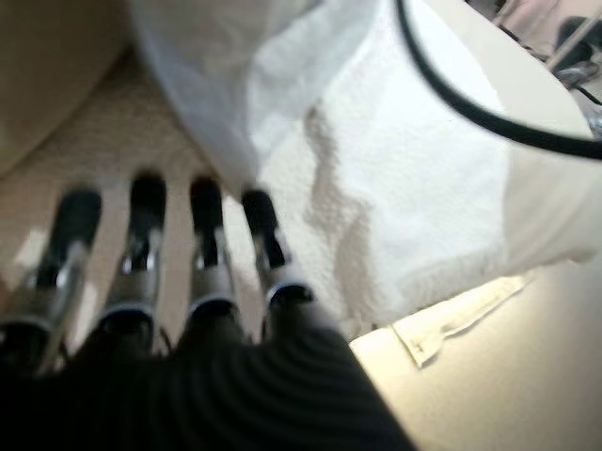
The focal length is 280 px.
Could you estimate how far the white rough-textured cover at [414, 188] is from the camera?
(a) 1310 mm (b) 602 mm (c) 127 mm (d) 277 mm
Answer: d
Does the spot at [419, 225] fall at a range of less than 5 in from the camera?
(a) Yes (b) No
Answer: b
